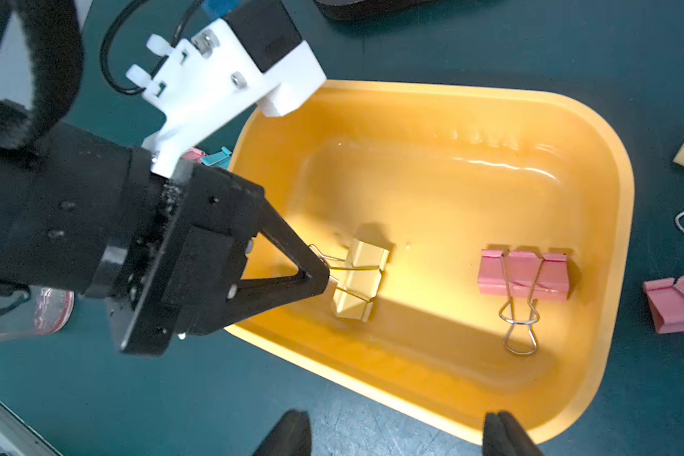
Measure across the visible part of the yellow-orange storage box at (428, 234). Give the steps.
True size: about 17.1 cm
Endpoints: (416, 418), (438, 85)
Apparent size = sqrt((438 - 416)^2 + (418 - 85)^2) = 334 px
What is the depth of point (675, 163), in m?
0.220
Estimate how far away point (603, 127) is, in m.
0.171
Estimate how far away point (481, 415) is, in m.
0.181
